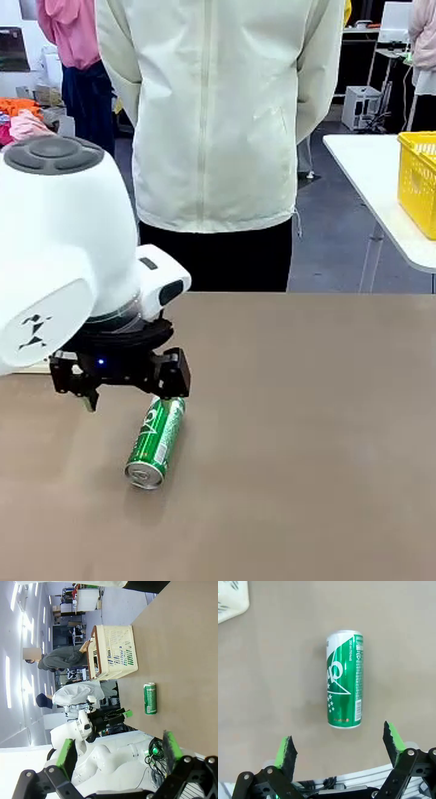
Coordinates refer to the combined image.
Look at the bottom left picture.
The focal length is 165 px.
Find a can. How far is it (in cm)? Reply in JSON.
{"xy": [150, 698], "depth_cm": 67.0}
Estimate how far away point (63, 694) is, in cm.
184.7
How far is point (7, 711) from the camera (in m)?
2.609
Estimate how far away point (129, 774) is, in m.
1.590
